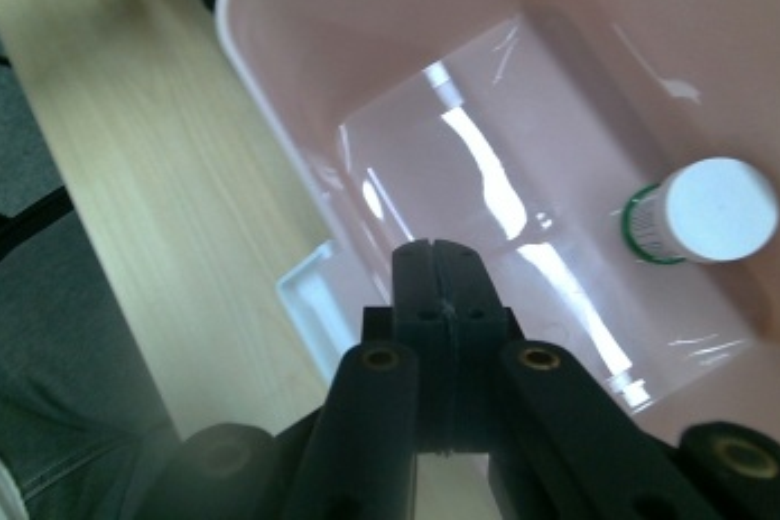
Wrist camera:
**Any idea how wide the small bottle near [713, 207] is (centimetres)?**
~3.8 cm

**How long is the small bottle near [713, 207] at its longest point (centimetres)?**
~6.7 cm

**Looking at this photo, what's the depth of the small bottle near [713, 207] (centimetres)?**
~18.6 cm

